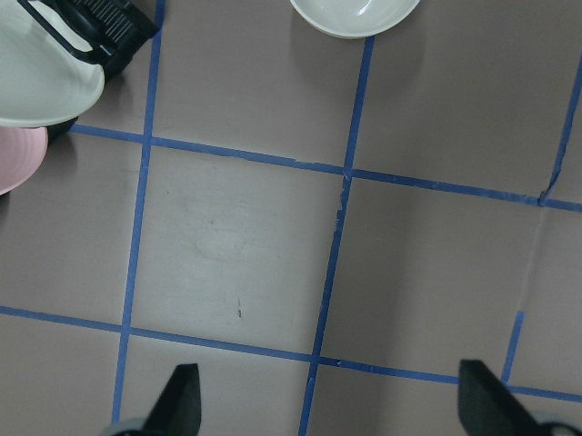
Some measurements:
How much distance separates the camera from the surface at <156, 154>? Give it in centimeters.
50.0
In this picture, how far from the camera is the surface at <143, 303>? Give it in centimeters.
52.6
How far off is the surface at <223, 390> from whoever took this picture? Give it in centimeters.
54.1
